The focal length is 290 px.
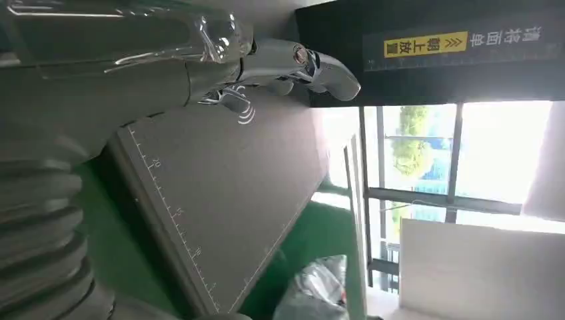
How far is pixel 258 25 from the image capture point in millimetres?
315

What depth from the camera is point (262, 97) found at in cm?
34.2

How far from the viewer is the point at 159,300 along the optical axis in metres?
0.25
